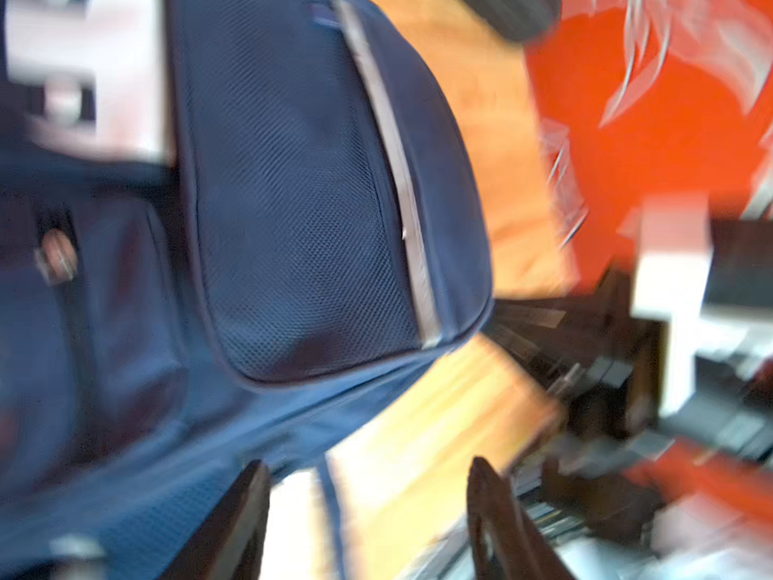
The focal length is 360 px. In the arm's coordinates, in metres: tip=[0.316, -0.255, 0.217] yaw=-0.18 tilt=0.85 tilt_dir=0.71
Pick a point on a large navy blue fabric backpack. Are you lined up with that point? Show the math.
Large navy blue fabric backpack: at (166, 250)
Going straight down, the gripper lands at: (239, 413)
Gap right in the picture ≈ -0.036 m
Gap up in the picture ≈ 0.072 m
Picture right, in the arm's axes = (cos(yaw), sin(yaw)) = (cos(-0.18), sin(-0.18)) = (0.984, -0.179)
Picture up, in the arm's axes = (-sin(yaw), cos(yaw)) = (0.179, 0.984)
Move = gap right * picture right + gap up * picture up = -0.036 * (0.984, -0.179) + 0.072 * (0.179, 0.984) = (-0.023, 0.077) m
Target = tip + move = (0.316, -0.255) + (-0.023, 0.077) = (0.293, -0.178) m
Length of the move = sqrt((-0.023)^2 + 0.077^2) = 0.080 m
Lined up (within 0.02 m)? 0.080 >= 0.02, so no
